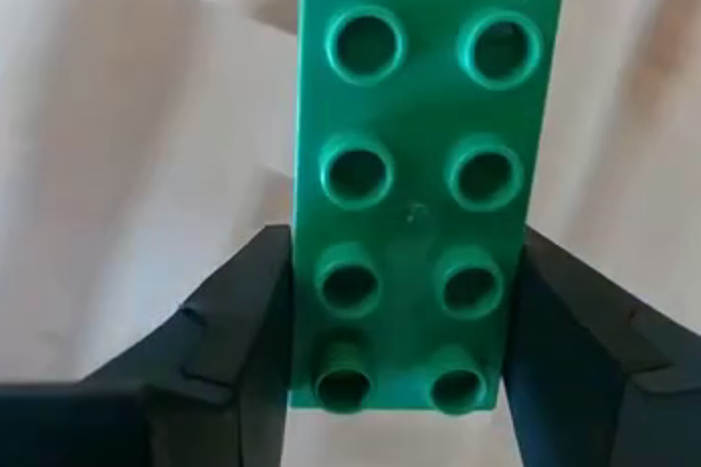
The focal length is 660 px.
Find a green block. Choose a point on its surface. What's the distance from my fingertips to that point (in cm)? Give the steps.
Where the fingertips would meet: at (394, 260), depth ≈ 11.0 cm
Green block: at (425, 47), depth ≈ 7.9 cm
Forward = object depth − fingertip depth = 7.9 − 11.0 = -3.1 cm
Right of the fingertips ≈ 0.1 cm
Down from the fingertips ≈ -3.1 cm
Total distance = √(forward² + right² + down²) = √((-3.1)² + 0.1² + (-3.1)²) = 4.4 cm
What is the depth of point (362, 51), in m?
0.079
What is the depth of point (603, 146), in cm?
18.6
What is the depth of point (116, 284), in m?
0.187
